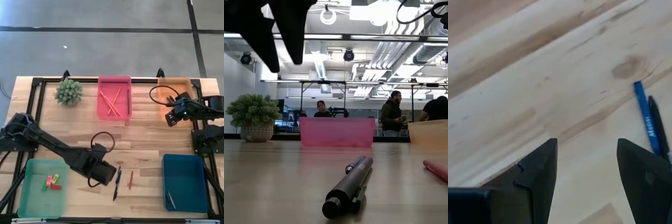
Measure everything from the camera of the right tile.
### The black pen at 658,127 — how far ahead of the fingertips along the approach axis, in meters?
0.107 meters

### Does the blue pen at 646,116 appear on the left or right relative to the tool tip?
Right

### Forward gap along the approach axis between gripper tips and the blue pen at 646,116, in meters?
0.111 meters

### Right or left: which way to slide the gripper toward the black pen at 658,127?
Right

